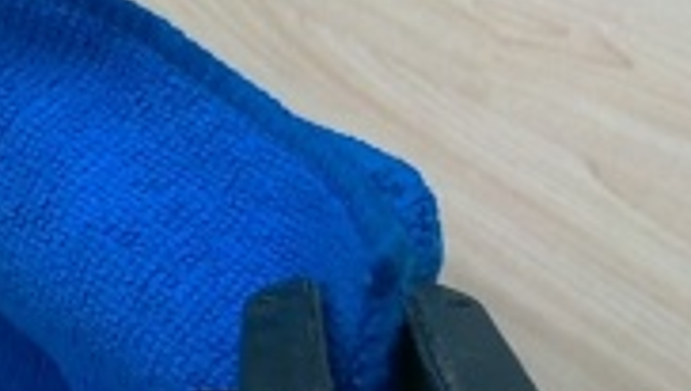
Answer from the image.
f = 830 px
The straight-line distance between the point at [294, 1] and the cloth located at [108, 199] is 21.6 cm.
The straight-line distance between the point at [480, 252] and the point at [685, 58] is 11.3 cm.
The straight-line distance between the point at [51, 297] and the point at [563, 366] is 13.1 cm.
The straight-line distance between the point at [461, 17] and the point at [5, 328] is 18.9 cm.
The picture puts the cloth located at [108, 199] at a depth of 10.8 cm.
Of the point at [51, 297] and the point at [5, 328], the one farther from the camera is the point at [5, 328].
